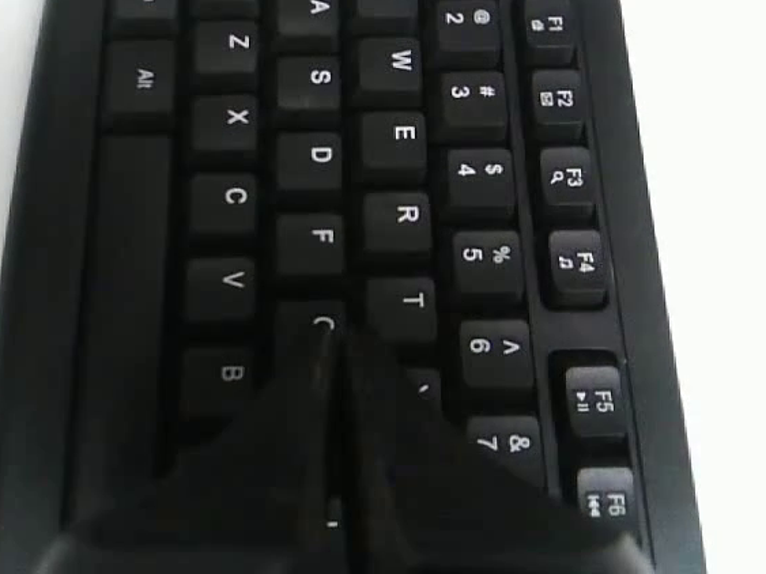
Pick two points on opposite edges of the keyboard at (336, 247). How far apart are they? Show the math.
Physical span ≈ 14.4 cm
Edges: (7, 247), (655, 247)
Span in the image = 655 - 7 = 648 px
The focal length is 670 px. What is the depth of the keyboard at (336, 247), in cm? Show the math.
Depth = focal length * physical span / span in the image = 670 * 14.4 / 648 = 14.9 cm
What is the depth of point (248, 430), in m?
0.079
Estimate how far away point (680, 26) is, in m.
0.184
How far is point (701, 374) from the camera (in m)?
0.160
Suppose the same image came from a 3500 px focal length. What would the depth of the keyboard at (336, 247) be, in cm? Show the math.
Depth = focal length * physical span / span in the image = 3500 * 14.4 / 648 = 77.8 cm
